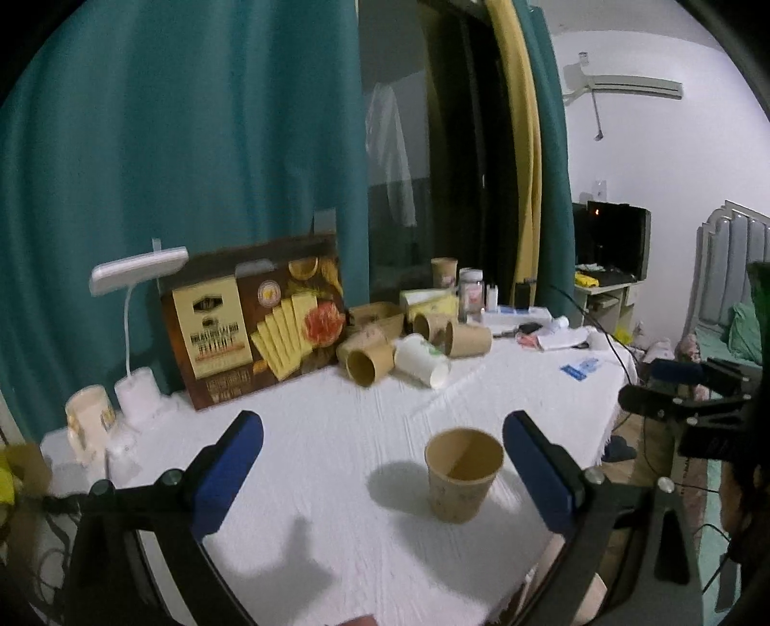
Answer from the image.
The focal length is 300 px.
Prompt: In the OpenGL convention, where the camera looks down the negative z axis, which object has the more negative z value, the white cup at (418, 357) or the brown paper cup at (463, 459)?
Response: the white cup

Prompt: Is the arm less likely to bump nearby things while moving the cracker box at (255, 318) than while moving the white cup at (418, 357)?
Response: no

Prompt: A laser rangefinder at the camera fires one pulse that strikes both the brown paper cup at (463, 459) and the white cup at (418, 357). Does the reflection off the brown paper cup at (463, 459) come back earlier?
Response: yes

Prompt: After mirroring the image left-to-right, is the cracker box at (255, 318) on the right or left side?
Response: right

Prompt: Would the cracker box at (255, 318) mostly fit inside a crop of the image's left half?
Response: yes

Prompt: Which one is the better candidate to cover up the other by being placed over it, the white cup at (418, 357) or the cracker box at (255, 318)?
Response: the cracker box

